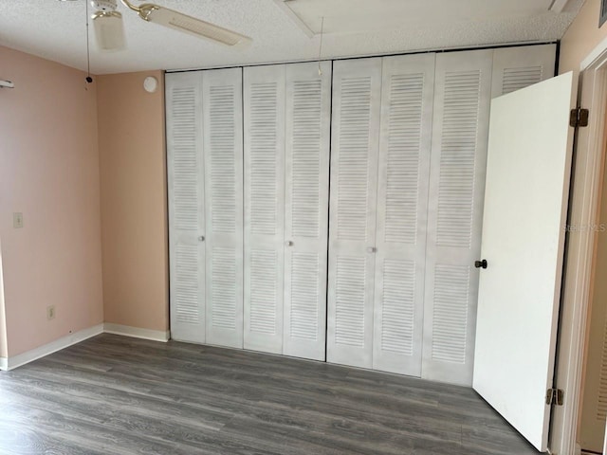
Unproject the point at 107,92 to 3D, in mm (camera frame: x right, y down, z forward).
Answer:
(-1846, -1274, 3668)

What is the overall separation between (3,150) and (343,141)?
8.48 feet

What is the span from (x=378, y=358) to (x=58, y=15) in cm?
317

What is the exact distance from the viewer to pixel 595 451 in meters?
2.14

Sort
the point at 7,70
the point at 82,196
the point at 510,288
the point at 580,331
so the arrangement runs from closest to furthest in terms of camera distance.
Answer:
the point at 580,331 < the point at 510,288 < the point at 7,70 < the point at 82,196

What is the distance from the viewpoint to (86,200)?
368 centimetres

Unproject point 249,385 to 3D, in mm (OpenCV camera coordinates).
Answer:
(-399, 1176, 2898)

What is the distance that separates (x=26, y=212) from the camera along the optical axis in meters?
3.13

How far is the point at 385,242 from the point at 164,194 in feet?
6.68

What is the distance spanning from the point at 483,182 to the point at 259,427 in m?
2.22

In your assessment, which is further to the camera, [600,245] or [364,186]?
[364,186]

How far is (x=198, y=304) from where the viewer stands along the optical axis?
361 centimetres

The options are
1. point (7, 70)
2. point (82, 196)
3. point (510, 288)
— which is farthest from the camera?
point (82, 196)

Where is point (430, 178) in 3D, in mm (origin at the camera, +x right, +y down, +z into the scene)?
(933, -360, 2869)

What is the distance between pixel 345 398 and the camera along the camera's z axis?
2734mm

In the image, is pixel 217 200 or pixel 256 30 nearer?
pixel 256 30

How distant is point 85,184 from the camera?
366 cm

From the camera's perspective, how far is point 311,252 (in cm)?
321

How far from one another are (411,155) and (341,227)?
0.76 m

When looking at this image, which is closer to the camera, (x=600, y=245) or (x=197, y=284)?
(x=600, y=245)

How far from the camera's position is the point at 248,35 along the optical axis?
2.57m

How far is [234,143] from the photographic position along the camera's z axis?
334 centimetres

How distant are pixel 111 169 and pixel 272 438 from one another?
2849 mm
